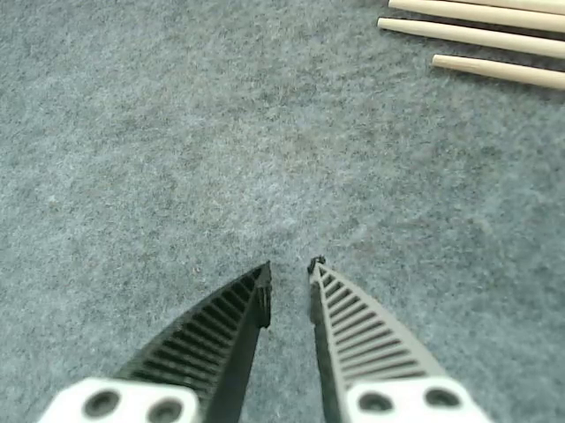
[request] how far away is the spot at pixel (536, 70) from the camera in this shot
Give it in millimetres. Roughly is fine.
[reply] 150
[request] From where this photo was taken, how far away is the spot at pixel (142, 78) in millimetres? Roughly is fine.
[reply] 225
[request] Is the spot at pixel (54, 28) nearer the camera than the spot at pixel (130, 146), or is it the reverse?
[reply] spot at pixel (130, 146)
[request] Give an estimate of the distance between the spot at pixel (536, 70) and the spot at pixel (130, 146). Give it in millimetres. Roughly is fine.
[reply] 188
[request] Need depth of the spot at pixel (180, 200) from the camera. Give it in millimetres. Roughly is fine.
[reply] 191
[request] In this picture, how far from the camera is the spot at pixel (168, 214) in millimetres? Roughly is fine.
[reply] 191
